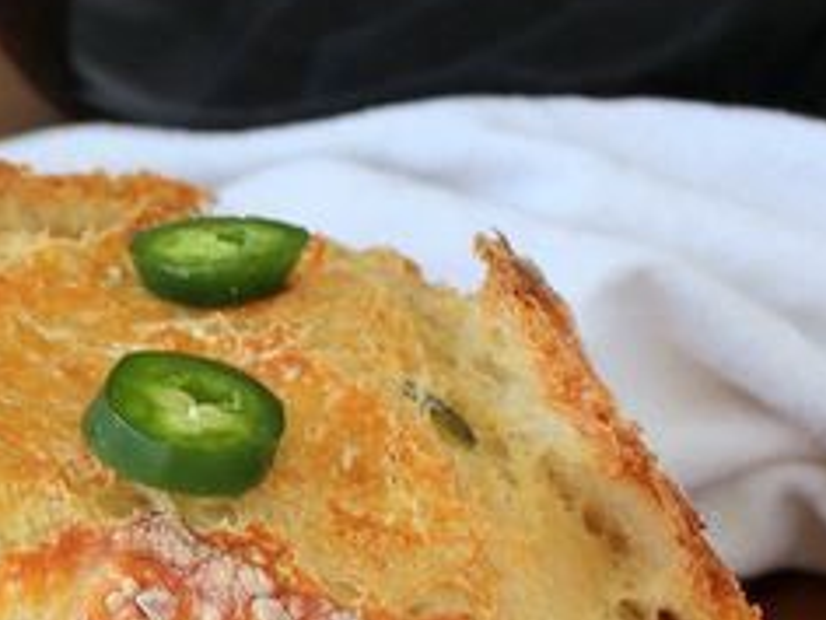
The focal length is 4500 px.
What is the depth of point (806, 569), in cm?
76.1
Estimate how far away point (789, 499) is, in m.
0.743
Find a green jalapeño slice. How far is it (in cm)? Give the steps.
Pixel: (183, 425)
Opposite edges: (89, 408), (278, 439)
Apparent size = √((278 - 89)² + (439 - 408)²) = 192 px
Physical size ≈ 2.5 cm
Depth = focal length × physical size / apparent size = 4500 × 2.5 / 192 = 58.6 cm
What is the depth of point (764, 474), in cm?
73.8
